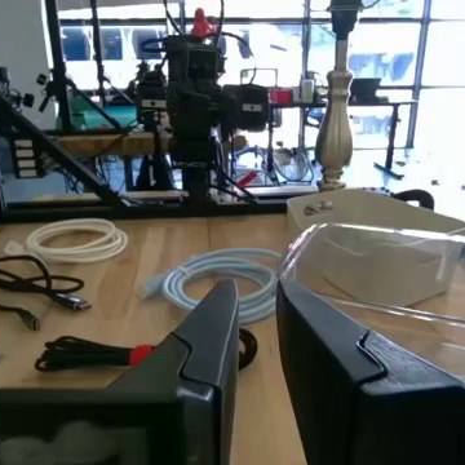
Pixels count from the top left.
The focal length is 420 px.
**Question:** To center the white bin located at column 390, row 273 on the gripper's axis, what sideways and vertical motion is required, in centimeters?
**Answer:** 16.1 cm right, 14.2 cm down

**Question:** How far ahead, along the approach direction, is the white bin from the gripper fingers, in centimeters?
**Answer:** About 30.1 cm

